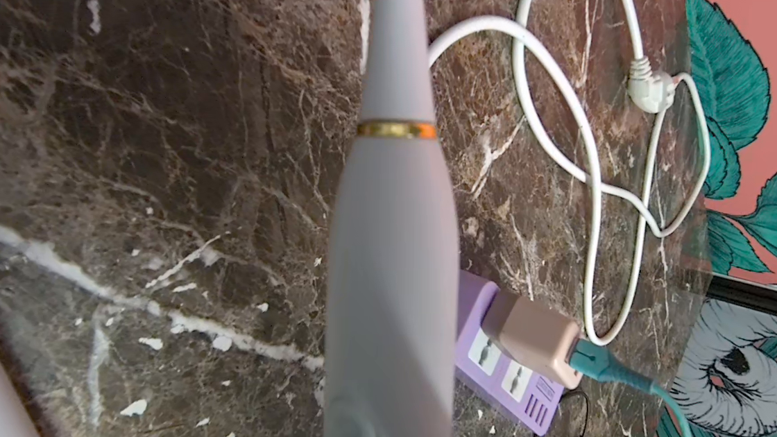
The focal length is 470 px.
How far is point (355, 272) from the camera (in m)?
0.07
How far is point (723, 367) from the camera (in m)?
0.79
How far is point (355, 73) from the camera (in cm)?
21.2
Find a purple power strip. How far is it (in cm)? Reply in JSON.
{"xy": [527, 395], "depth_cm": 31.7}
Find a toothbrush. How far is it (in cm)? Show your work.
Position in the image: (393, 271)
Endpoints: (333, 215), (455, 219)
Apparent span = √((455 − 333)² + (219 − 215)²) = 122 px
True span ≈ 2.0 cm
Distance from the camera = focal length × true span ÷ apparent span = 470 × 2.0 ÷ 122 = 7.7 cm
